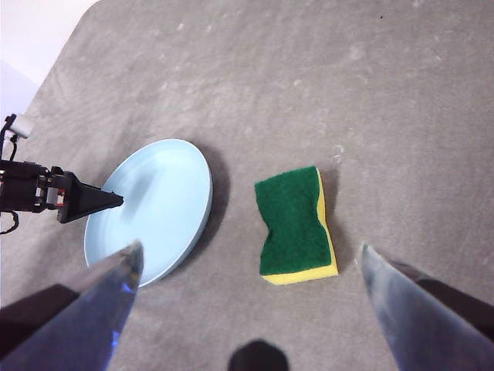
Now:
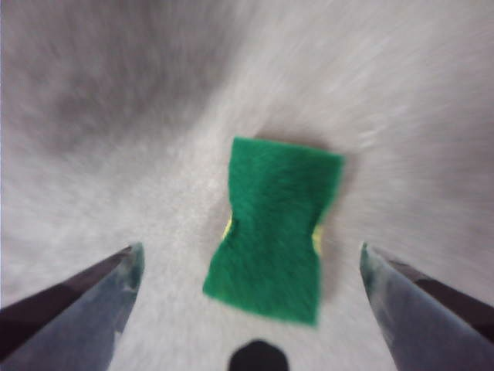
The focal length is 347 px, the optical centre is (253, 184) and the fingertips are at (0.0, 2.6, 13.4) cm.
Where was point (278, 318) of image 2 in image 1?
[307, 267]
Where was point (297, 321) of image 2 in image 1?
[319, 264]
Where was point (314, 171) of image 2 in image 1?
[303, 179]
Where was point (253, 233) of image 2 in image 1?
[279, 228]
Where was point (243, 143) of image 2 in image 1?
[259, 184]
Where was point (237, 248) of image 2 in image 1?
[272, 240]
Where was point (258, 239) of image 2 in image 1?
[282, 229]
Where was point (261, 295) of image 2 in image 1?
[293, 258]
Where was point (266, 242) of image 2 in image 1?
[287, 228]
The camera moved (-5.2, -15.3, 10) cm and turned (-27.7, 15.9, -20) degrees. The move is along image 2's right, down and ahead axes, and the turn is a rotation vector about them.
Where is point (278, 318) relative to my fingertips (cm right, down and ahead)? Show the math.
In image 1: (307, 267)
Lens distortion: small
Corrected for the turn = (307, 267) rotated by (27.7, -15.9, 20) degrees = (208, 95)
Shift in y = 95 - 318 = -223 px
Pixels from centre = 95 - 184 = -89 px
Depth = (focal length × move down - pixels from centre × move ahead) / shift = (347 × (-15.3) - (-89) × 10) / (-223) = (-5309.1 - (-890)) / (-223) = -4419.1 / (-223) = 19.8 cm
Right of the camera = (x - centre x) × depth / focal length = (278 - 253) × 19.8 / 347 = 1.4 cm
Down from the camera = (y - centre y) × depth / focal length = (318 - 184) × 19.8 / 347 = 7.6 cm
From the fingertips = (right, down, depth) - fingertips = (1.4, 7.6, 19.8) - (0.0, 2.6, 13.4) = (1.4, 5.0, 6.4) cm
Is that point where the fingertips would close? no
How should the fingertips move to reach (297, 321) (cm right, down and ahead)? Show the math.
In image 1: (319, 264)
Lens distortion: small
Corrected for the turn = (319, 264) rotated by (27.7, -15.9, 20) degrees = (221, 96)
Shift in y = 96 - 321 = -225 px
Pixels from centre = 96 - 184 = -88 px
Depth = (focal length × move down - pixels from centre × move ahead) / shift = (347 × (-15.3) - (-88) × 10) / (-225) = (-5309.1 - (-880)) / (-225) = -4429.1 / (-225) = 19.7 cm
Right of the camera = (x - centre x) × depth / focal length = (297 - 253) × 19.7 / 347 = 2.5 cm
Down from the camera = (y - centre y) × depth / focal length = (321 - 184) × 19.7 / 347 = 7.8 cm
From the fingertips = (right, down, depth) - fingertips = (2.5, 7.8, 19.7) - (0.0, 2.6, 13.4) = (2.5, 5.2, 6.3) cm
Is that point where the fingertips would close? no
